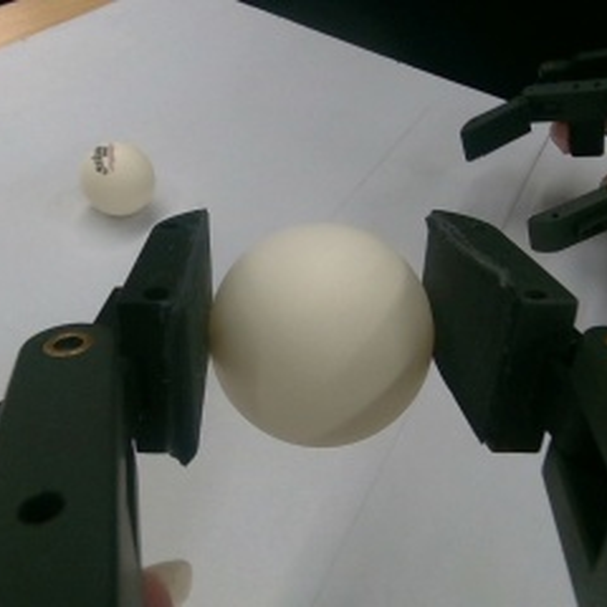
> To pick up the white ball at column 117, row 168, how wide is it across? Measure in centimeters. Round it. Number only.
4
